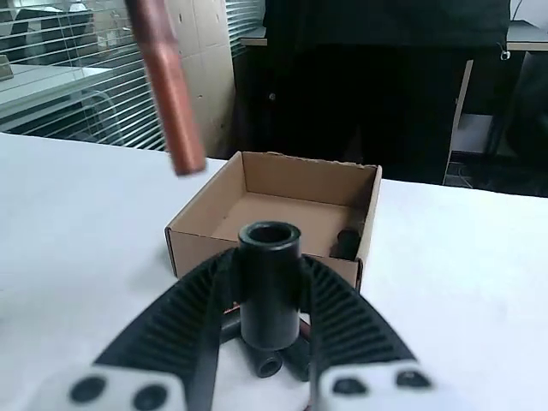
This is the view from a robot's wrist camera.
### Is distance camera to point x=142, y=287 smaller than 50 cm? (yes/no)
yes

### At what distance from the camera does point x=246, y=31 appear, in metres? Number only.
1.636

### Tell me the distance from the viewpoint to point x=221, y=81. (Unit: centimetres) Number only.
144.9

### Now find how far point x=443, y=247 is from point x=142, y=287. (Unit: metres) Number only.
0.264

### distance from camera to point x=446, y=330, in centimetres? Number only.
27.1

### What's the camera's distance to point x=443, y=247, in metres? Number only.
0.350

